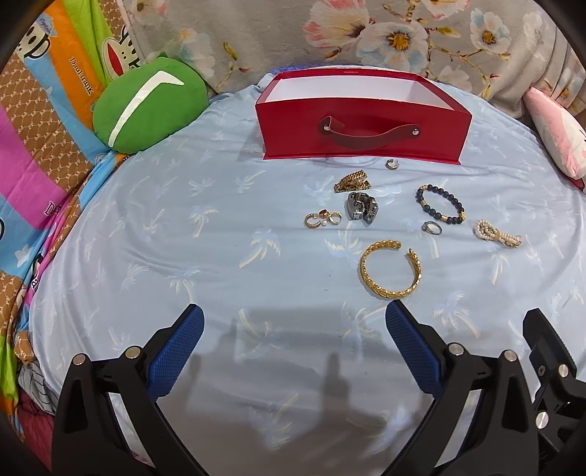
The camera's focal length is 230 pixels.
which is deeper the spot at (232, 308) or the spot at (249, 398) The spot at (232, 308).
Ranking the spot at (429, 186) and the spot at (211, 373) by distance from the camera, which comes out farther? The spot at (429, 186).
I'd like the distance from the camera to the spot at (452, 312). About 15.7 centimeters.
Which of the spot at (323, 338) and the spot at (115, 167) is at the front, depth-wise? The spot at (323, 338).
